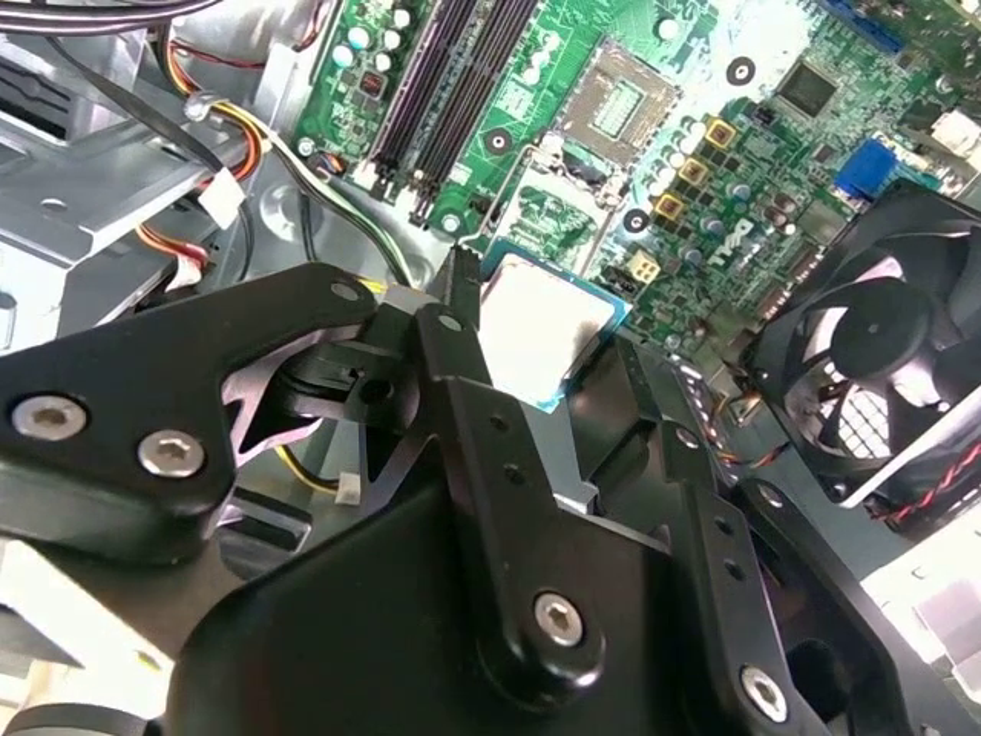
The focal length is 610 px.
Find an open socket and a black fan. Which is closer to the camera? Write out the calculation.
Open socket: pixel (613, 103), depth ≈ 25.8 cm
Black fan: pixel (889, 353), depth ≈ 19.9 cm
Depths: 19.9 < 25.8
Closer to the camera: black fan
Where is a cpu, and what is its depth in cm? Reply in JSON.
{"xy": [540, 325], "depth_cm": 15.3}
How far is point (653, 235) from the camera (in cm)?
29.1
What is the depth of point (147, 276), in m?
0.229
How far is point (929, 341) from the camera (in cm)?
19.1
